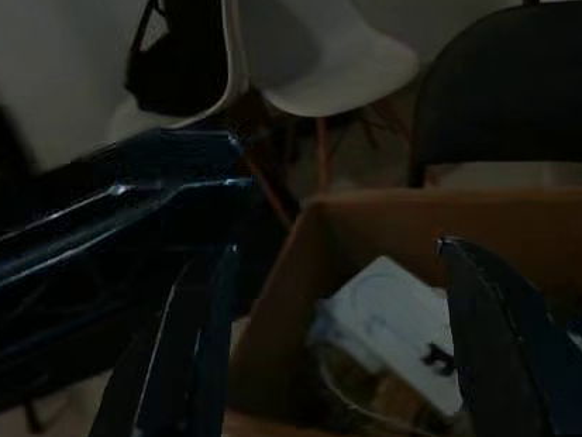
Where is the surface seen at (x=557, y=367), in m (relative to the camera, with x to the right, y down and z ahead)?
(0.034, 0.019, 0.073)

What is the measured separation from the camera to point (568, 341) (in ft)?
0.256

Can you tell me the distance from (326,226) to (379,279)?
0.081 meters

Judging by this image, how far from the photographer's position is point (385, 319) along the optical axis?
1.894ft

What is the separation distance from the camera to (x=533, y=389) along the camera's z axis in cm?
7.2

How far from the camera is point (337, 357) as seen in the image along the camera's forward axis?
566mm

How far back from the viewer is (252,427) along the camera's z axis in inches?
16.14

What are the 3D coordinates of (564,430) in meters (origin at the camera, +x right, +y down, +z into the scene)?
(0.032, 0.025, 0.069)

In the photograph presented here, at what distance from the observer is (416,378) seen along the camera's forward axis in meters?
0.528

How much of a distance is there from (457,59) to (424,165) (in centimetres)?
12.6

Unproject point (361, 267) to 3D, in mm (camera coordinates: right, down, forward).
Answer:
(78, 53, 645)

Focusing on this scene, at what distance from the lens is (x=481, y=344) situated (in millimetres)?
91

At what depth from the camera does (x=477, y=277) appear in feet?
0.326

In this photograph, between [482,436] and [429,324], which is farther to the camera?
[429,324]

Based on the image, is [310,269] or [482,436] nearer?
[482,436]

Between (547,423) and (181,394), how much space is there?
0.145ft

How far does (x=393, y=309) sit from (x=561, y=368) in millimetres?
518

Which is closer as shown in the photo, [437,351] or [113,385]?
[113,385]

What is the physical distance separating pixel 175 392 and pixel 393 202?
53.8 centimetres

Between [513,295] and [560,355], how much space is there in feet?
0.051

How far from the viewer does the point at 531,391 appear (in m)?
0.073
